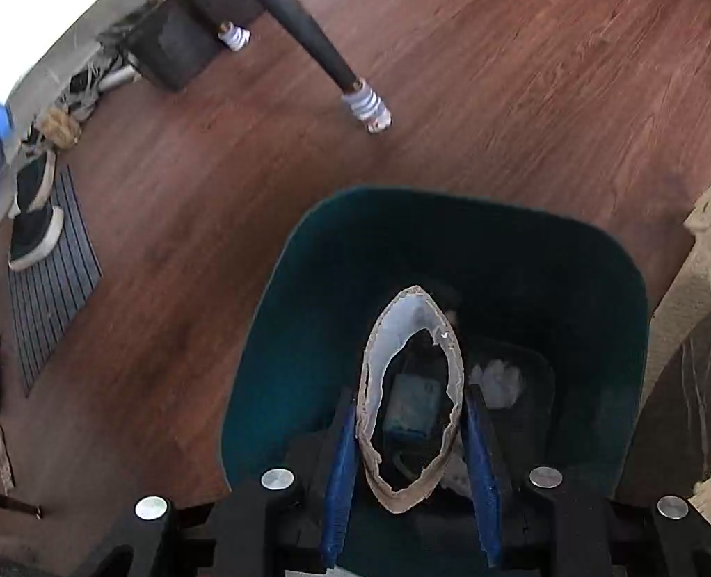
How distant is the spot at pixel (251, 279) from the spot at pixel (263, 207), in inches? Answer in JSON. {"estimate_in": 4.9}
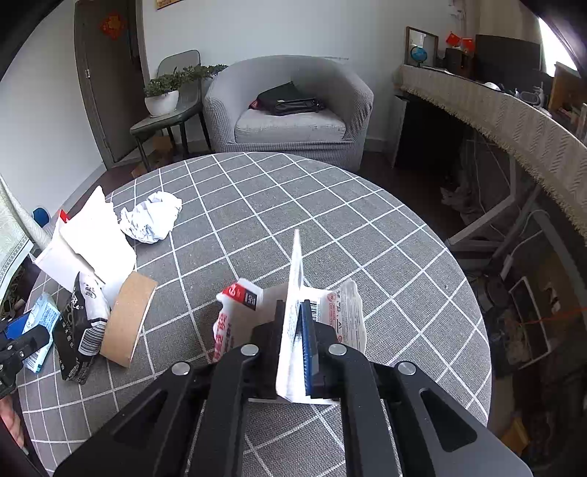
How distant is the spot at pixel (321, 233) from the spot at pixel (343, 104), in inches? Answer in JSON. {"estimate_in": 37.1}
